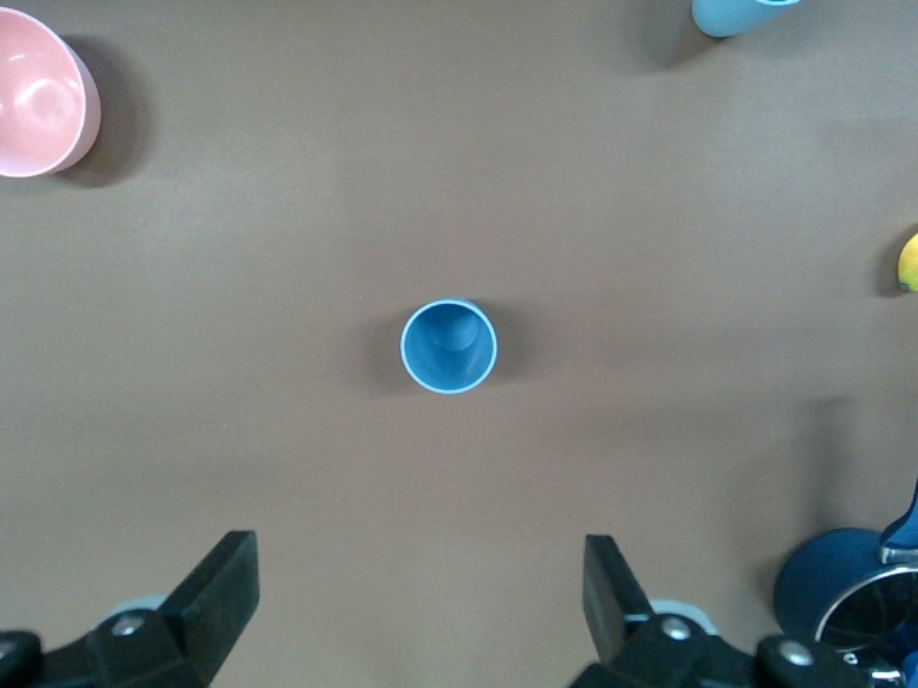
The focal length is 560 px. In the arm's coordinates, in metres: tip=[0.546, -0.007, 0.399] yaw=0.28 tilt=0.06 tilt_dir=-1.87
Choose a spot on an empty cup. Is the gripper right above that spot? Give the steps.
Empty cup: pixel (449, 346)
Spot straight below the gripper: (460, 340)
Gap right in the image: about -0.011 m
Gap up in the image: about -0.006 m
Image right, in the arm's axes = (cos(yaw), sin(yaw)) = (cos(0.28), sin(0.28)) = (0.961, 0.276)
Image up, in the arm's axes = (-sin(yaw), cos(yaw)) = (-0.276, 0.961)
Move = gap right * image right + gap up * image up = -0.011 * (0.961, 0.276) + (-0.006) * (-0.276, 0.961) = (-0.009, -0.009) m
Target = tip + move = (0.546, -0.007) + (-0.009, -0.009) = (0.537, -0.016) m
Distance to move = sqrt((-0.009)^2 + (-0.009)^2) = 0.013 m
Lined up (within 0.02 m)? 0.013 < 0.02, so yes
